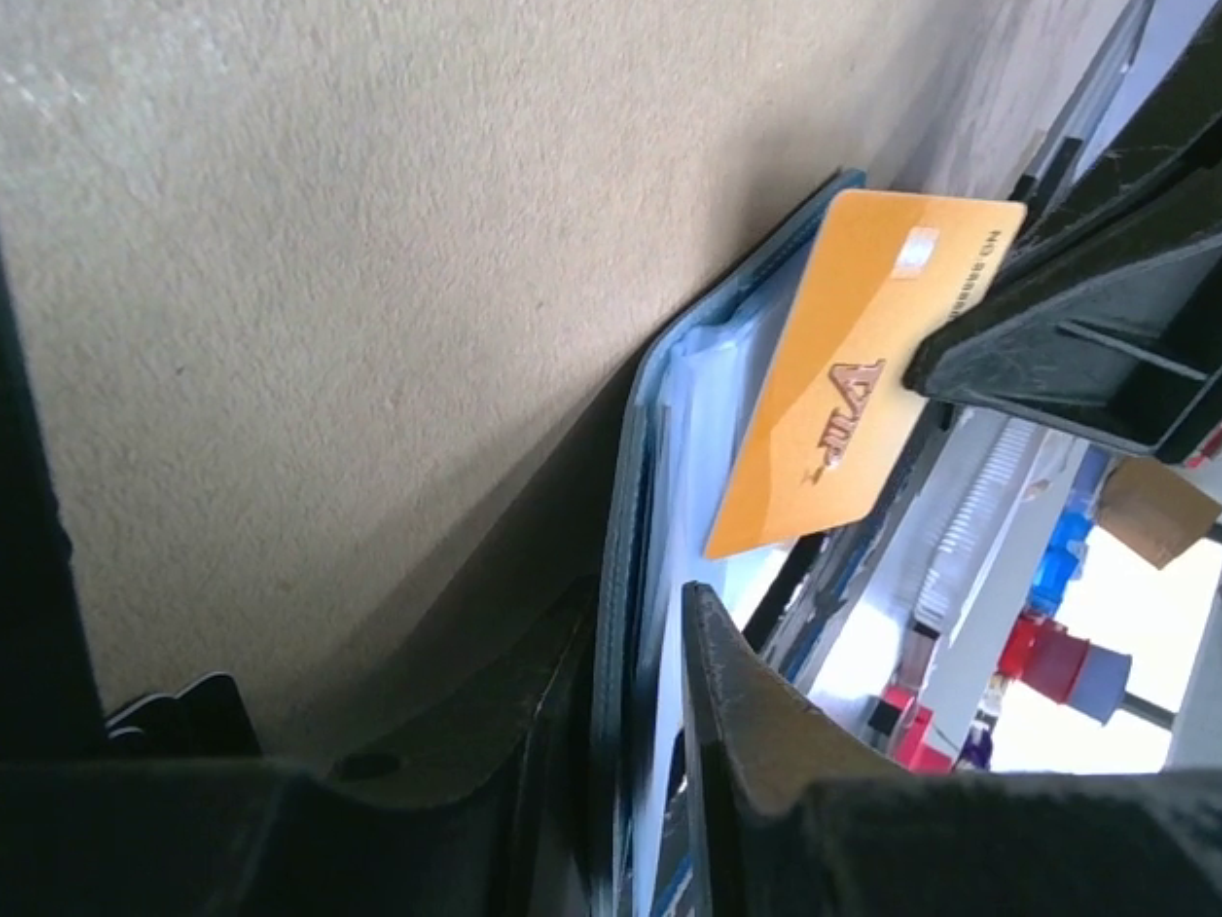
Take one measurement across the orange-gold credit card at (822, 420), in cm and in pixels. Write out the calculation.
Real size: about 8.1 cm
Opposite edges: (759, 547), (934, 197)
Size in pixels = sqrt((934 - 759)^2 + (547 - 197)^2) = 391 px
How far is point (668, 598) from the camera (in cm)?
14.8
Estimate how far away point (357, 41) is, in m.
0.075
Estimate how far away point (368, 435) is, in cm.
9.5
